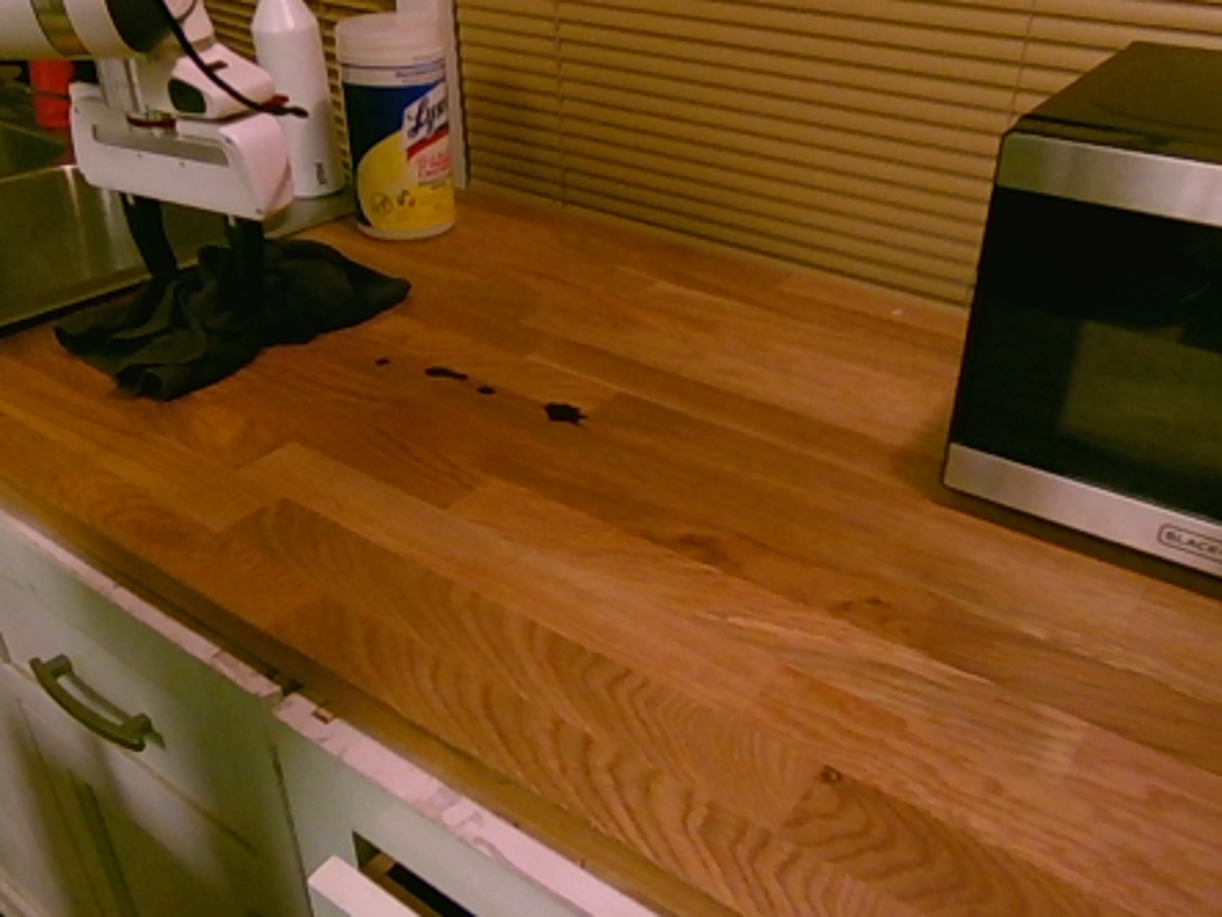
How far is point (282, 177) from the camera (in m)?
0.820
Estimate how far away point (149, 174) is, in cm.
85.0
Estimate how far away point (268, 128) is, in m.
0.806
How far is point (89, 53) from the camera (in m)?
0.699
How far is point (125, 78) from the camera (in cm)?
77.8
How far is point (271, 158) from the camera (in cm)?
80.8
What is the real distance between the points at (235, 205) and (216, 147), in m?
0.043
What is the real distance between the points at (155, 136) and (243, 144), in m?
0.095
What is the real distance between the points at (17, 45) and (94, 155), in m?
0.186
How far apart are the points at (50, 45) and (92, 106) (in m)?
0.162
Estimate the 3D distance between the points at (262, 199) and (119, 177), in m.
0.150
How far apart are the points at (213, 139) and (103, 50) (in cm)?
11.0
